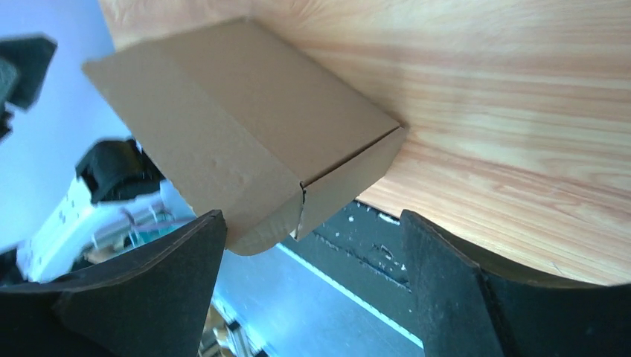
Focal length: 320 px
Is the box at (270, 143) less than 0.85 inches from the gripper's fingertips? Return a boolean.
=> false
